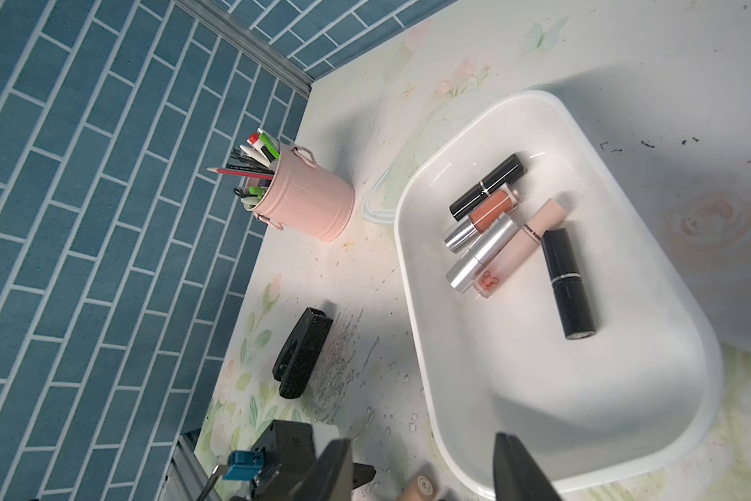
If I wanted my jaws lined up with the pink pen cup at pixel <310, 205>, how far would I slide sideways?
[A] right: 14.0 cm
[B] left: 14.0 cm
Answer: [B] left: 14.0 cm
Sideways distance, fingertips to the white storage box at pixel <583, 388>?
[A] left: 11.5 cm
[B] right: 11.5 cm
Answer: [B] right: 11.5 cm
what's the forward distance to the pink pen cup at pixel <310, 205> from the fingertips along the gripper's axis
[A] 21.6 cm
[B] 37.6 cm
Answer: [B] 37.6 cm
